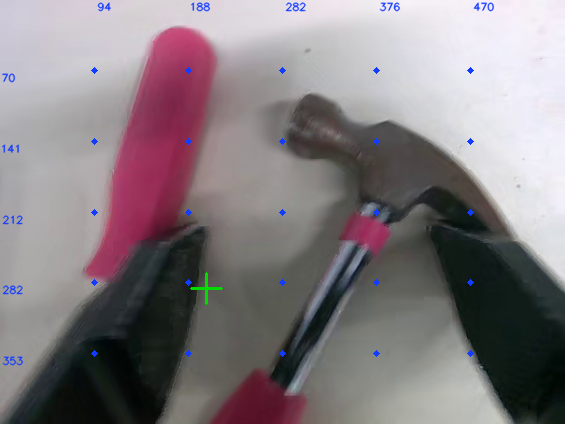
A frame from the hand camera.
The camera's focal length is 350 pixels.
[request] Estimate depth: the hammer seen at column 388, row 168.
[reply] 8.8 centimeters
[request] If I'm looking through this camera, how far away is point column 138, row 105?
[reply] 10.0 centimeters
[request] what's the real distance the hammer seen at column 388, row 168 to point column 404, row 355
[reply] 4.9 centimeters
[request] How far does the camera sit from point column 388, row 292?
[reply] 9.6 centimeters
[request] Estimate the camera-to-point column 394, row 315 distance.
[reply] 9.3 centimeters
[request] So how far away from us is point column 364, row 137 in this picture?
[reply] 9.1 centimeters
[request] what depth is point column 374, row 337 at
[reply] 9.2 centimeters
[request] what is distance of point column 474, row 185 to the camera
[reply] 8.8 centimeters
